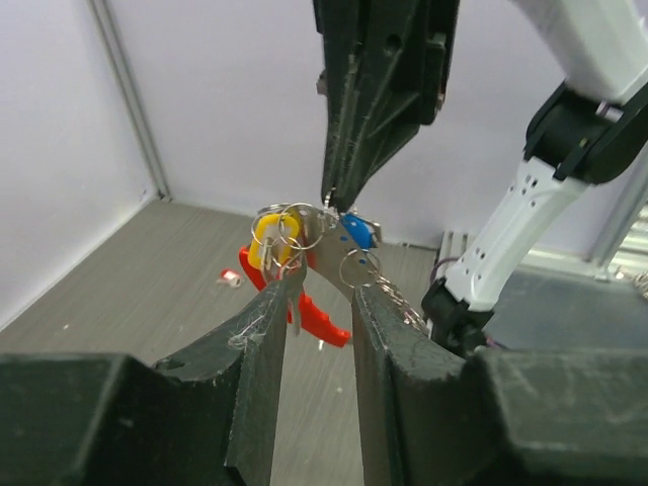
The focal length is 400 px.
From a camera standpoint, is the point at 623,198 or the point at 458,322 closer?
the point at 458,322

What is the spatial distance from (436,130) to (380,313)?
2.227 ft

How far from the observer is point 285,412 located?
56.5 cm

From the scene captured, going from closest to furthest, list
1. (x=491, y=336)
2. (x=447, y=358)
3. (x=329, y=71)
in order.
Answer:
(x=447, y=358) < (x=329, y=71) < (x=491, y=336)

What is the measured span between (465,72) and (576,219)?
34.9 cm

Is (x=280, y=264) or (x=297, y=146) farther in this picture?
(x=297, y=146)

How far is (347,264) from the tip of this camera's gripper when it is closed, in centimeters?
5.2

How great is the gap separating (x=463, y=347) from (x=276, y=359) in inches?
18.42

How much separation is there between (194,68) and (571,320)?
84.7 cm

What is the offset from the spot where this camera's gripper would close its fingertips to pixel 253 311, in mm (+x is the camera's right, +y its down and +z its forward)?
(-17, 1, -40)

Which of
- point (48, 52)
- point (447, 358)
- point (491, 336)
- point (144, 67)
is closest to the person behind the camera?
point (447, 358)

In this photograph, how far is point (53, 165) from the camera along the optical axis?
2.476 ft

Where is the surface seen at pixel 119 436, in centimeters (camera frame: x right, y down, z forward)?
(-1.8, 1.7, 3.4)

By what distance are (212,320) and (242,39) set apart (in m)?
0.52

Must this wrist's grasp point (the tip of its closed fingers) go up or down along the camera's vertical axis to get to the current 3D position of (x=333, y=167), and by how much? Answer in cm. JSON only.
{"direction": "up", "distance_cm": 5.5}

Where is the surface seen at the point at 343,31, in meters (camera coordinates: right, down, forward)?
(0.009, -0.098, 0.182)

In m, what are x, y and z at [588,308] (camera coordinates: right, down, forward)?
(0.461, 0.110, 0.684)

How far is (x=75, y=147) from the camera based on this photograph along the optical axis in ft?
2.60

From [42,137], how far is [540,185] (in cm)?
82.5

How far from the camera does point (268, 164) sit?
88.7 centimetres

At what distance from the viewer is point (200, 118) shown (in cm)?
86.8

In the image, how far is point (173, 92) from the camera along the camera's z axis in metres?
0.85

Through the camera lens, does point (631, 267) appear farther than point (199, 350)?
Yes

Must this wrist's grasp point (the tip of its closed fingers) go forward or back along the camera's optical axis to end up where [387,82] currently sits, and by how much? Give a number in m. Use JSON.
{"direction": "forward", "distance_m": 0.033}

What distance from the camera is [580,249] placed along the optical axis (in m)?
0.77

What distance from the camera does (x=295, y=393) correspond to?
58.8 centimetres

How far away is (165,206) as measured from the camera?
97.6 cm
